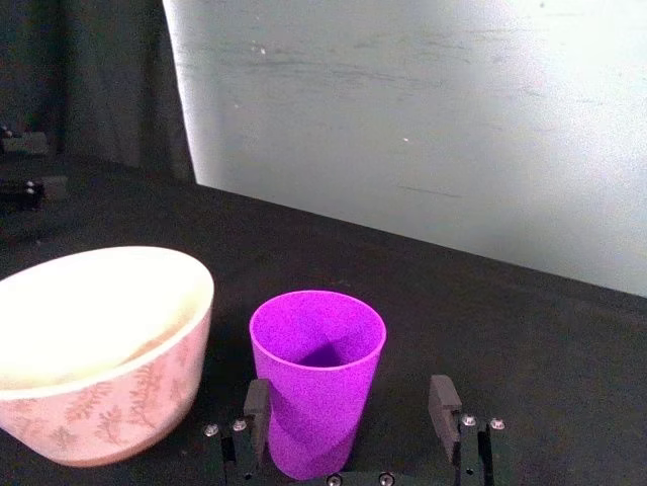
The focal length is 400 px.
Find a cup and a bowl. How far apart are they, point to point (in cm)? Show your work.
Cup: pixel (315, 381), depth ~ 16.6 cm
Bowl: pixel (95, 354), depth ~ 26.9 cm
Offset in the image plane ~ 15.3 cm
Depth offset = 26.9 - 16.6 = 10.3 cm
Total distance = sqrt(offset in the image plane**2 + depth offset**2) = sqrt(15.3**2 + 10.3**2) = 18.4 cm
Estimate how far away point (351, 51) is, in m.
0.713
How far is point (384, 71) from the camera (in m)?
0.695
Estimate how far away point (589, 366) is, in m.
0.290
